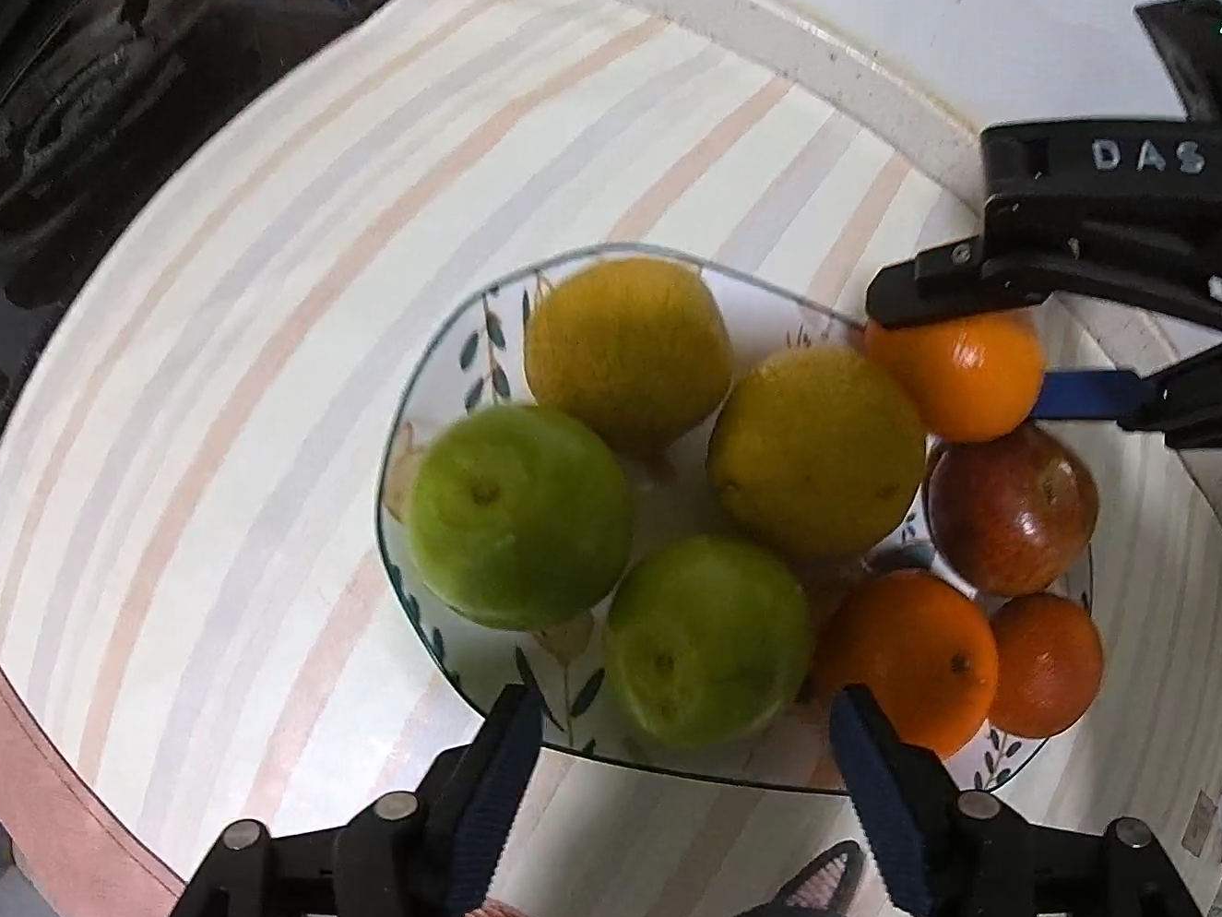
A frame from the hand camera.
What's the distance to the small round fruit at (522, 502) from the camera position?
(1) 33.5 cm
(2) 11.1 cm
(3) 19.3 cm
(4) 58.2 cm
(2) 11.1 cm
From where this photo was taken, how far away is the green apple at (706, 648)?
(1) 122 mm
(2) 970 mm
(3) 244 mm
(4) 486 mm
(1) 122 mm
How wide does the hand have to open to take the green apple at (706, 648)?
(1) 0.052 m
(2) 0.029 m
(1) 0.052 m
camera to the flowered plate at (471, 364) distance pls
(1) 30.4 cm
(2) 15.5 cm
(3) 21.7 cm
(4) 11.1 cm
(2) 15.5 cm
